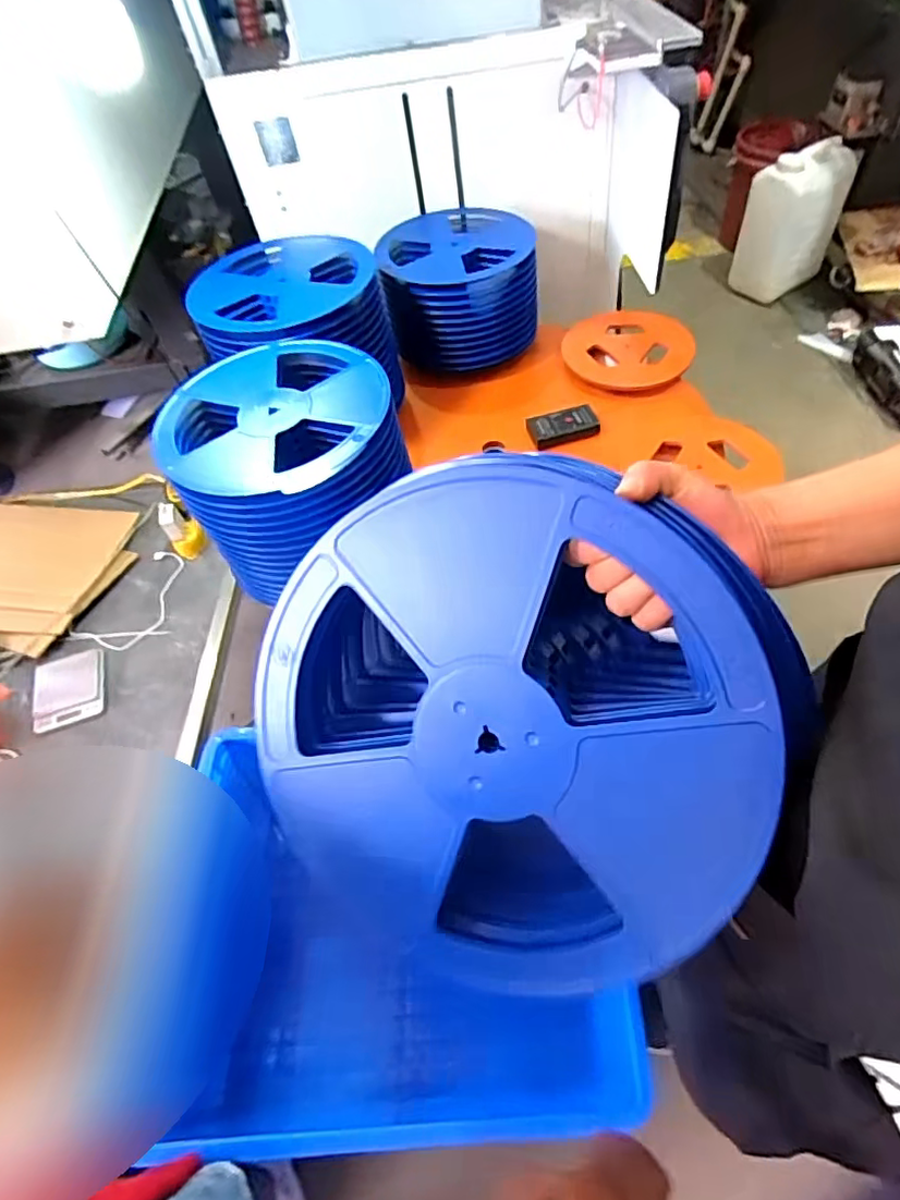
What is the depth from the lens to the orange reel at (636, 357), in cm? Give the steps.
Opposite edges: (560, 352), (695, 352)
Physical size across the view ≈ 28.6 cm
Size in pixels = 695 - 560 = 135 px
Focal length ≈ 620 px
Distance from the camera = focal length · physical size / size in pixels = 620 · 28.6 / 135 = 131.3 cm
